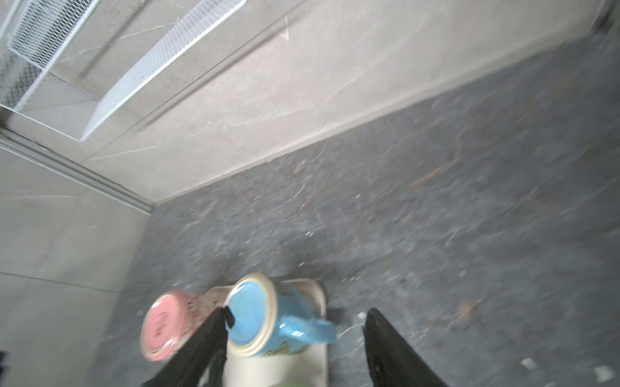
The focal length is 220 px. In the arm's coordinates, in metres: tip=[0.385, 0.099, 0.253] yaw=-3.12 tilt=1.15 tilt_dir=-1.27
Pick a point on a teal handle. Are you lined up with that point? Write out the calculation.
Teal handle: at (313, 331)
Going straight down, the gripper lands at: (397, 339)
Gap right in the picture ≈ -0.079 m
Gap up in the picture ≈ 0.007 m
Picture right, in the arm's axes = (cos(yaw), sin(yaw)) = (cos(-3.12), sin(-3.12)) = (-1.000, -0.022)
Picture up, in the arm's axes = (-sin(yaw), cos(yaw)) = (0.022, -1.000)
Move = gap right × picture right + gap up × picture up = -0.079 × (-1.000, -0.022) + 0.007 × (0.022, -1.000) = (0.079, -0.005) m
New position = tip + move = (0.385, 0.099) + (0.079, -0.005) = (0.464, 0.094) m
Length of the move = √(0.079² + (-0.005)²) = 0.079 m
Lined up (within 0.02 m)? 0.079 ≥ 0.02, so no
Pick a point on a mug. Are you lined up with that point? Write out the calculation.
Mug: at (278, 323)
Going straight down, the gripper lands at: (397, 339)
Gap right in the picture ≈ -0.103 m
Gap up in the picture ≈ 0.013 m
Picture right, in the arm's axes = (cos(yaw), sin(yaw)) = (cos(-3.12), sin(-3.12)) = (-1.000, -0.022)
Picture up, in the arm's axes = (-sin(yaw), cos(yaw)) = (0.022, -1.000)
Move = gap right × picture right + gap up × picture up = -0.103 × (-1.000, -0.022) + 0.013 × (0.022, -1.000) = (0.103, -0.011) m
New position = tip + move = (0.385, 0.099) + (0.103, -0.011) = (0.488, 0.088) m
Length of the move = √(0.103² + (-0.011)²) = 0.104 m
Lined up (within 0.02 m)? 0.104 ≥ 0.02, so no
